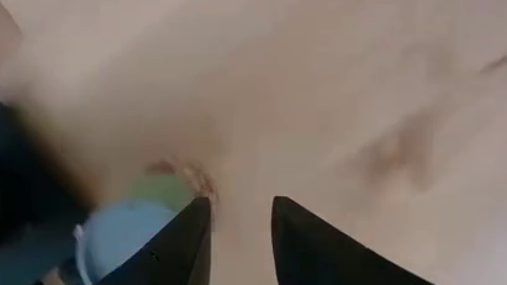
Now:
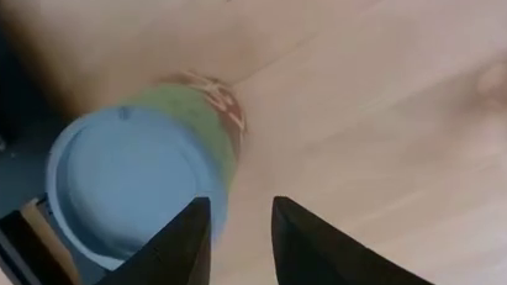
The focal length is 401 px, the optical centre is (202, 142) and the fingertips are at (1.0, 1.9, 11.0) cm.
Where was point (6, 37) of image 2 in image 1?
[31, 146]
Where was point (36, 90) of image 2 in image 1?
[57, 184]
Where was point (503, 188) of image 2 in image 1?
[415, 225]
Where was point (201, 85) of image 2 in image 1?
[182, 172]
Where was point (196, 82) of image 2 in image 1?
[178, 169]
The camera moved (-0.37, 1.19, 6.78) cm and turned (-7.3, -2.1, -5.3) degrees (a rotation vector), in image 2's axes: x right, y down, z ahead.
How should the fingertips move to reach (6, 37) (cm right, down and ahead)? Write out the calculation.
In image 1: (31, 146)
Lens distortion: small
Without the rotation = (31, 146) rotated by (7.3, 2.1, 5.3) degrees = (49, 80)
Parallax in x = 49 - 6 = 43 px
Pixels from centre = 49 - 202 = -153 px
Depth = (focal length × move right - pixels from centre × move ahead) / parallax = (401 × (-0.37) - (-153) × 6.78) / 43 = (-148.37 - (-1037.34)) / 43 = 888.97 / 43 = 20.7 cm
Right of the camera = (x - centre x) × depth / focal length = (6 - 202) × 20.7 / 401 = -10.1 cm
Down from the camera = (y - centre y) × depth / focal length = (37 - 142) × 20.7 / 401 = -5.4 cm
From the fingertips = (right, down, depth) - fingertips = (-10.1, -5.4, 20.7) - (1.0, 1.9, 11.0) = (-11.1, -7.3, 9.7) cm
Between the fingers? no
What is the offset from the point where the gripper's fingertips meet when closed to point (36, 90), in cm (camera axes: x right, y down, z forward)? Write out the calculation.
In image 1: (57, 184)
Lens distortion: small
Without the rotation = (57, 184) rotated by (7.3, 2.1, 5.3) degrees = (73, 120)
Parallax in x = 73 - 36 = 37 px
Pixels from centre = 73 - 202 = -129 px
Depth = (focal length × move right - pixels from centre × move ahead) / parallax = (401 × (-0.37) - (-129) × 6.78) / 37 = (-148.37 - (-874.62)) / 37 = 726.25 / 37 = 19.6 cm
Right of the camera = (x - centre x) × depth / focal length = (36 - 202) × 19.6 / 401 = -8.1 cm
Down from the camera = (y - centre y) × depth / focal length = (90 - 142) × 19.6 / 401 = -2.5 cm
From the fingertips = (right, down, depth) - fingertips = (-8.1, -2.5, 19.6) - (1.0, 1.9, 11.0) = (-9.1, -4.4, 8.6) cm
Between the fingers? no
